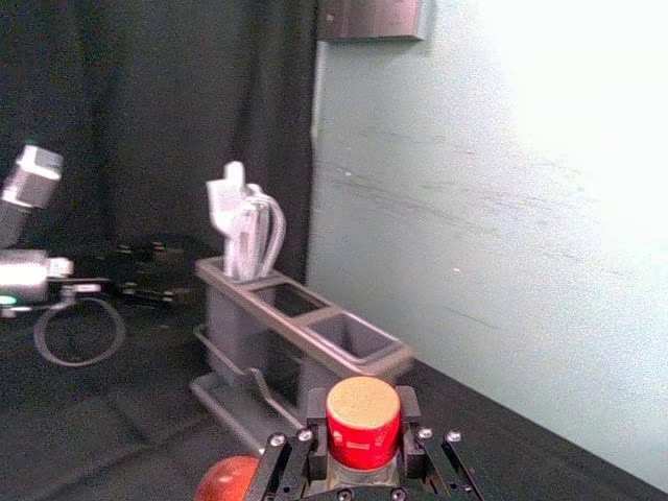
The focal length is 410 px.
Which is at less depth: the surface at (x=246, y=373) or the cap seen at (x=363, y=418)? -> The cap seen at (x=363, y=418)
